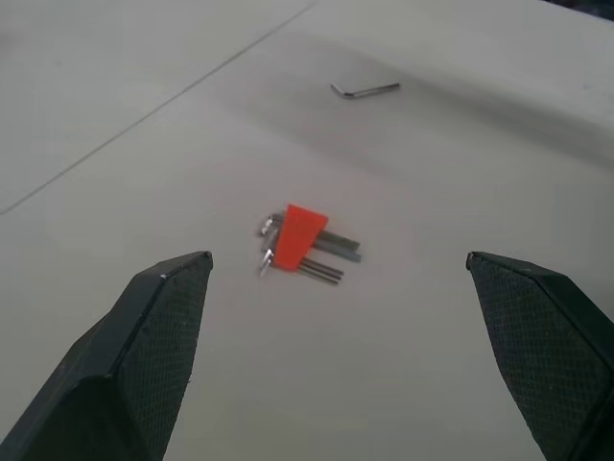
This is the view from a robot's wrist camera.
Operator: the depth at the surface at (557, 424)? [cm] Roughly is fine. Format: JSON
Robot: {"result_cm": 7}
Operator: Give the depth of the surface at (331, 278) relative to the camera. [cm] Roughly is fine. Format: JSON
Robot: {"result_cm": 23}
Operator: Would the surface at (286, 18) be farther from the viewpoint than the surface at (531, 411)? Format: JSON
Robot: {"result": true}
Operator: Estimate the distance between the camera and the surface at (135, 416). [cm] Roughly is fine. Format: JSON
Robot: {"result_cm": 6}
Operator: Tell me how far into the scene the surface at (168, 357) sits, measured from the camera. [cm] Roughly is fine. Format: JSON
Robot: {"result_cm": 7}
Operator: How far apart, point to point, are the surface at (286, 18) and the surface at (135, 416)? [cm] Roughly is fine. Format: JSON
Robot: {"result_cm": 46}
Operator: How far is the surface at (531, 411) from the surface at (168, 357)? [cm] Roughly is fine. Format: JSON
Robot: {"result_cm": 7}
